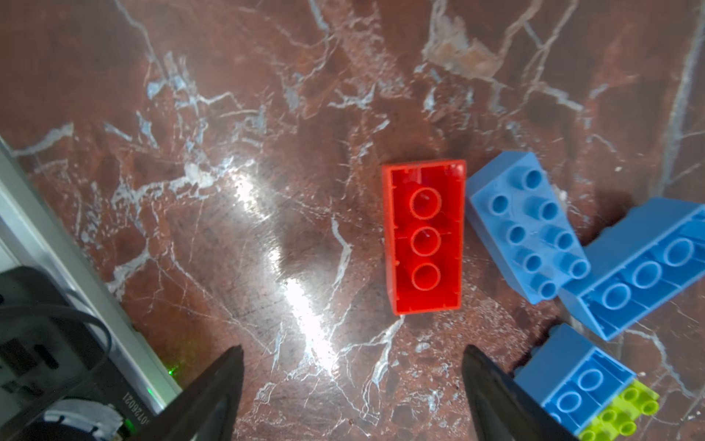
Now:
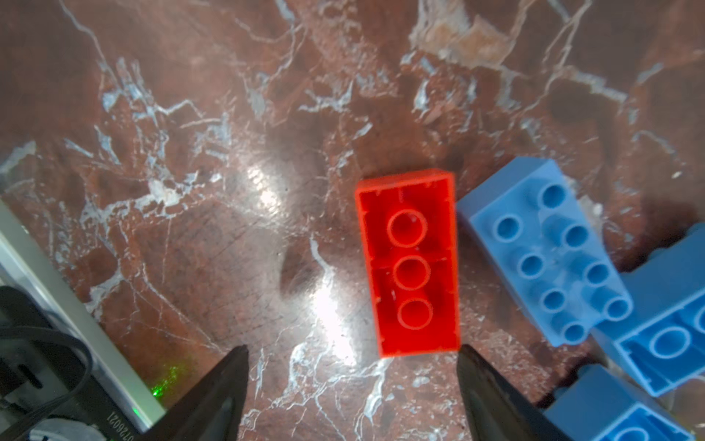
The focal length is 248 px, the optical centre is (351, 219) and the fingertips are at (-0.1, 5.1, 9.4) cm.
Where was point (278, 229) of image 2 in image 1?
[303, 209]
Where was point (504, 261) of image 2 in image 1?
[496, 232]
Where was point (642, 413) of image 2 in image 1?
[597, 355]
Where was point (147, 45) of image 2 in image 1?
[196, 42]
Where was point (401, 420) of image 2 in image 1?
[404, 384]
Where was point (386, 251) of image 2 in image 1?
[406, 222]
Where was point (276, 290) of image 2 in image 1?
[298, 266]
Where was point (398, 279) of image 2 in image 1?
[414, 246]
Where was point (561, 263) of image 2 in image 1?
[538, 234]
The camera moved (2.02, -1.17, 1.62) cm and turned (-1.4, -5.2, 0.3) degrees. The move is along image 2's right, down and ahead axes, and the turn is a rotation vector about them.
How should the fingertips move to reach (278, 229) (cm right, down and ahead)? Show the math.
In image 1: (303, 209)
Lens distortion: small
Without the rotation = (303, 209) rotated by (1.4, 5.2, -0.3) degrees = (326, 203)
Shift in x = 326 - 278 = 48 px
Pixels from centre = 326 - 351 = -25 px
Depth = (focal length × move right - pixels from centre × move ahead) / shift = (248 × 2.02 - (-25) × 1.62) / 48 = (500.96 - (-40.5)) / 48 = 541.46 / 48 = 11.3 cm
Right of the camera = (x - centre x) × depth / focal length = (278 - 351) × 11.3 / 248 = -3.3 cm
Down from the camera = (y - centre y) × depth / focal length = (229 - 219) × 11.3 / 248 = 0.5 cm
Offset = (right, down, depth) - fingertips = (-3.3, 0.5, 11.3) - (-0.1, 5.1, 9.4) = (-3.2, -4.6, 1.9) cm
Between the fingers? no
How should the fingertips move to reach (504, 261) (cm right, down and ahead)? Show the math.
In image 1: (496, 232)
Lens distortion: small
Without the rotation = (496, 232) rotated by (1.4, 5.2, -0.3) degrees = (528, 226)
Shift in y = 226 - 261 = -35 px
Pixels from centre = 226 - 219 = 7 px
Depth = (focal length × move down - pixels from centre × move ahead) / shift = (248 × (-1.17) - 7 × 1.62) / (-35) = (-290.16 - 11.34) / (-35) = -301.5 / (-35) = 8.6 cm
Right of the camera = (x - centre x) × depth / focal length = (504 - 351) × 8.6 / 248 = 5.3 cm
Down from the camera = (y - centre y) × depth / focal length = (261 - 219) × 8.6 / 248 = 1.5 cm
Offset = (right, down, depth) - fingertips = (5.3, 1.5, 8.6) - (-0.1, 5.1, 9.4) = (5.4, -3.6, -0.8) cm
Between the fingers? no
